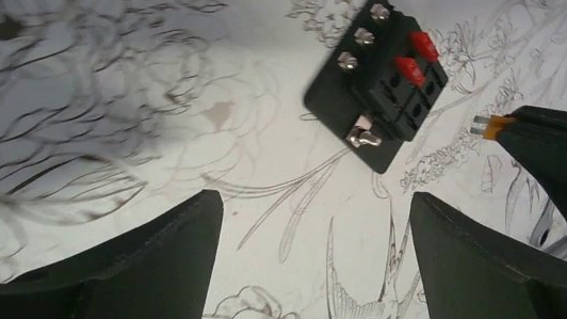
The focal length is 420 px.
> Distance of the thin red fuse seen at [406, 64] from the gripper fingertips?
0.096 m
